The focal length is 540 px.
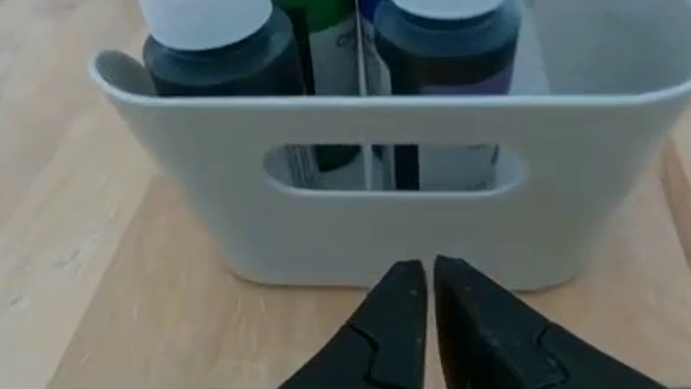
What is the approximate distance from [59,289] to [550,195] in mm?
159

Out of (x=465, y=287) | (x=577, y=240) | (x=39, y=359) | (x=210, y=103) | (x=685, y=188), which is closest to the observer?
(x=465, y=287)

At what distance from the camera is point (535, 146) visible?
0.12 m

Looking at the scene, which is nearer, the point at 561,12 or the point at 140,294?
the point at 140,294

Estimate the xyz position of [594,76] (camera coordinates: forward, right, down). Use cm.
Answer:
(18.3, 8.7, -4.1)

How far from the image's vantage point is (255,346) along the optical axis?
0.549 ft

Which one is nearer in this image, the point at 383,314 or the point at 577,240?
the point at 383,314

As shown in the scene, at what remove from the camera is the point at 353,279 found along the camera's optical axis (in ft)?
0.56

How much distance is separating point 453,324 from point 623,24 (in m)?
0.12

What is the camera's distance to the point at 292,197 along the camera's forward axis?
140mm

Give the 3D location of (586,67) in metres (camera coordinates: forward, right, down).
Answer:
(0.191, 0.087, -0.046)

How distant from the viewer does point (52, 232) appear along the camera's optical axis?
0.667 ft

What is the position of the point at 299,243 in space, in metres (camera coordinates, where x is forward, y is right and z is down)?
(0.157, -0.013, 0.014)

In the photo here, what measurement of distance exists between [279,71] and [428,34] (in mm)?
38

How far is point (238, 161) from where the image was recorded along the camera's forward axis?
0.426 ft

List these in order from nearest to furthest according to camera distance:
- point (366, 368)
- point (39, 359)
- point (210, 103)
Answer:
point (366, 368), point (210, 103), point (39, 359)

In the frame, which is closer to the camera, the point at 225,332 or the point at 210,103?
the point at 210,103

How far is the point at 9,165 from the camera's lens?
0.23 meters

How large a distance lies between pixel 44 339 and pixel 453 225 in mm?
132

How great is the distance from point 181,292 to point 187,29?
0.302ft

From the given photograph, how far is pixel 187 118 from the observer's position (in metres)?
0.12

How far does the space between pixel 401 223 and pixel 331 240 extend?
0.02m

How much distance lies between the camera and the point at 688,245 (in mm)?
177
